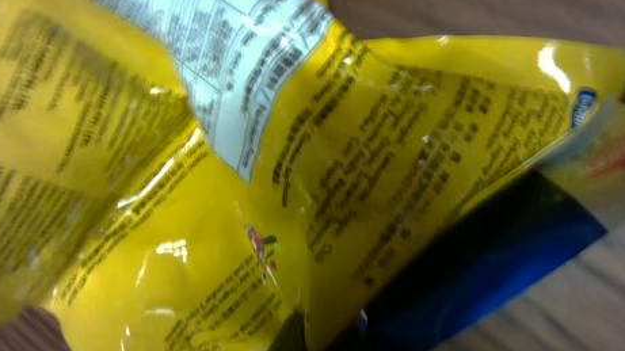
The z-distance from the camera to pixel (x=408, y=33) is 10.3 cm.
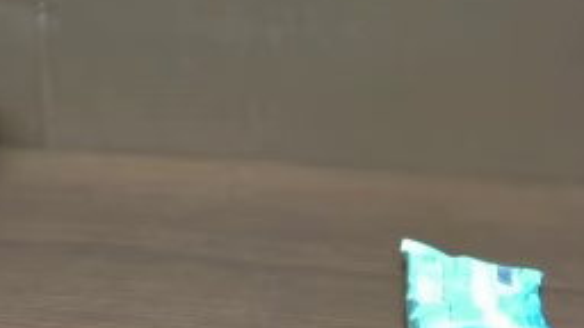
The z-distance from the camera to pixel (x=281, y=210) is 56.1 cm.
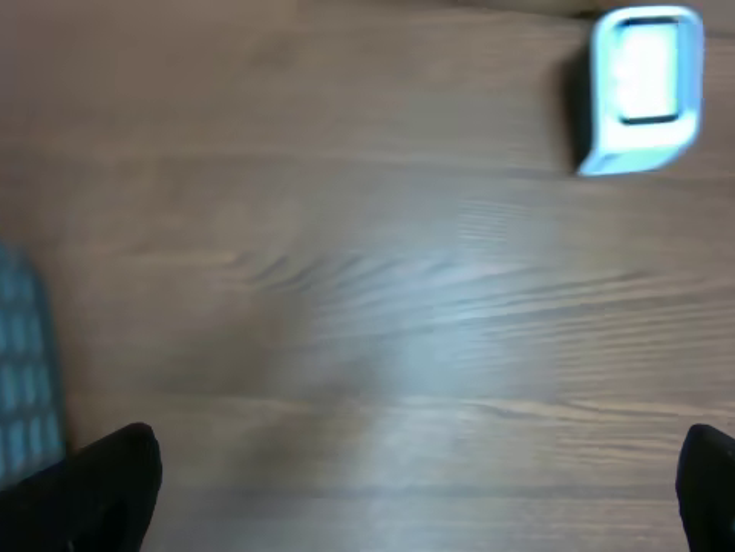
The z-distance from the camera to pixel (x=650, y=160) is 43.6 cm.
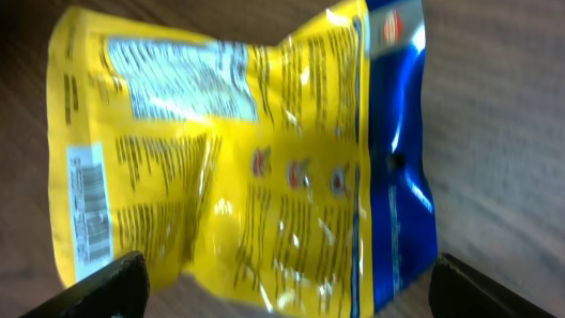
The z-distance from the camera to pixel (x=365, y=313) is 13.0 cm.
